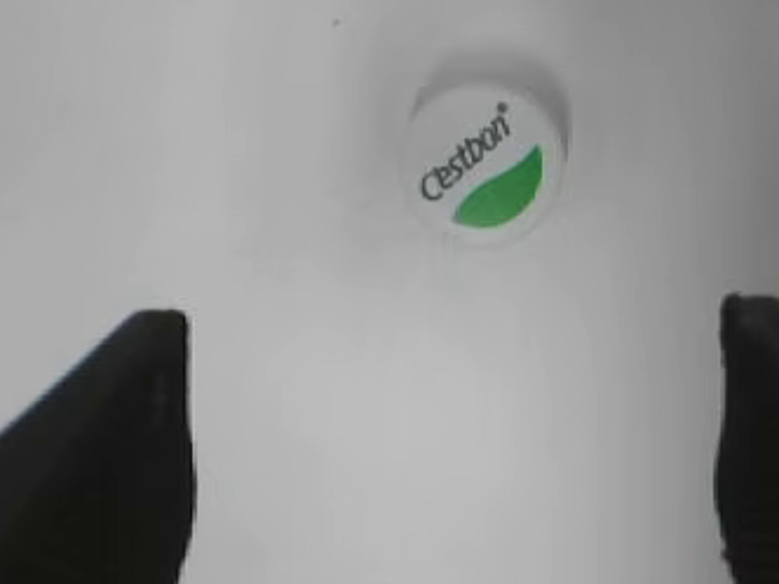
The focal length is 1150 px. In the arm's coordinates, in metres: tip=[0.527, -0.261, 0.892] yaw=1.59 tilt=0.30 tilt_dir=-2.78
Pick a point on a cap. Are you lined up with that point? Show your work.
Cap: pixel (491, 163)
Spot straight below the gripper: (495, 228)
Error right in the picture ≈ -0.001 m
Error up in the picture ≈ 0.012 m
Picture right, in the arm's axes = (cos(yaw), sin(yaw)) = (cos(1.59), sin(1.59)) = (-0.019, 1.000)
Picture up, in the arm's axes = (-sin(yaw), cos(yaw)) = (-1.000, -0.019)
Move = error right × picture right + error up × picture up = -0.001 × (-0.019, 1.000) + 0.012 × (-1.000, -0.019) = (-0.012, -0.001) m
New position = tip + move = (0.527, -0.261) + (-0.012, -0.001) = (0.515, -0.262) m
Distance to move = √((-0.012)² + (-0.001)²) = 0.012 m
Lined up (within 0.02 m)? 0.012 < 0.02, so yes
